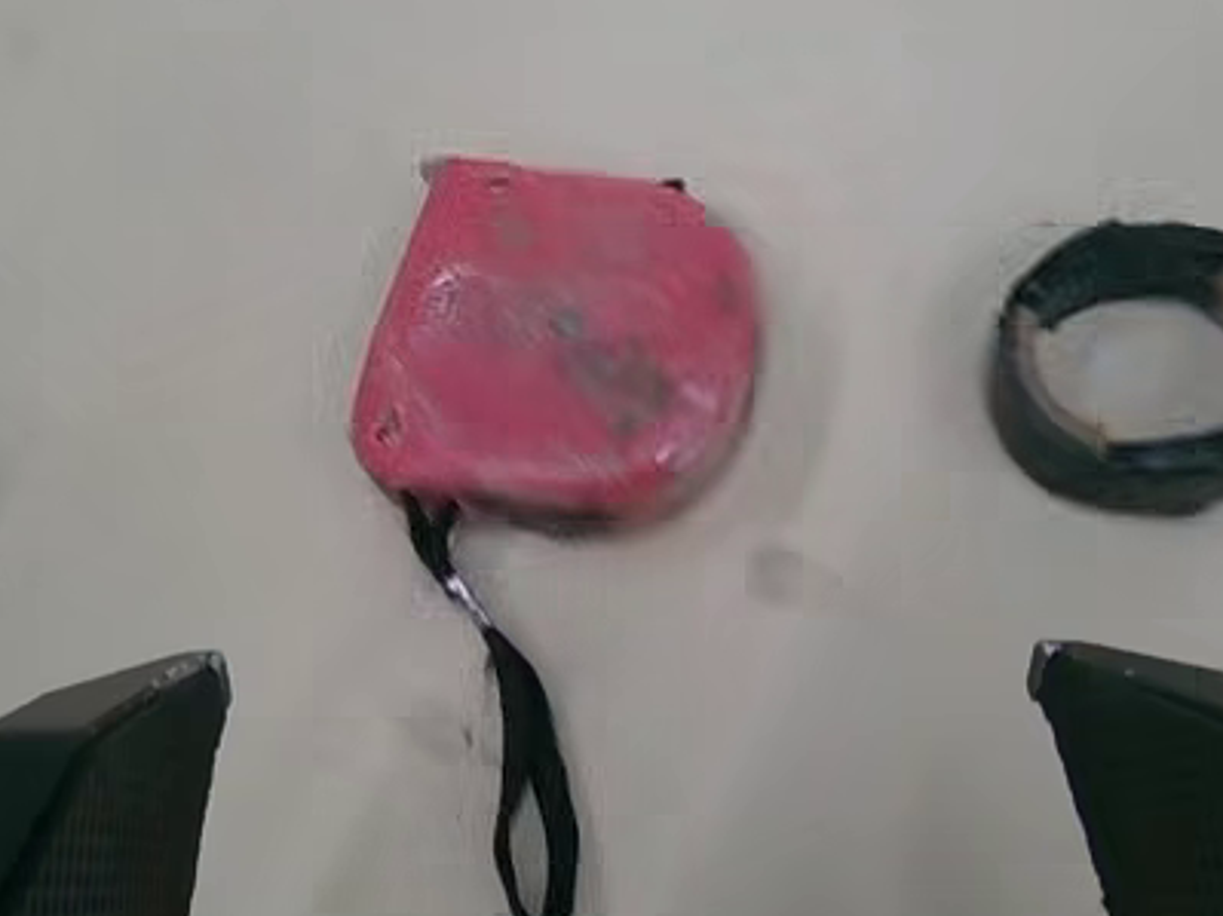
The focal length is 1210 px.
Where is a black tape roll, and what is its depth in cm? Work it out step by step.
Pixel: (1215, 271)
Opposite edges: (1131, 511), (1188, 225)
Size in pixels = √((1188 - 1131)² + (511 - 225)²) = 292 px
Actual size ≈ 4.3 cm
Depth = focal length × actual size / size in pixels = 1210 × 4.3 / 292 = 17.8 cm
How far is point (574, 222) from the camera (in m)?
0.195
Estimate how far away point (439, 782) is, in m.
0.183
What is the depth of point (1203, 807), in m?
0.079
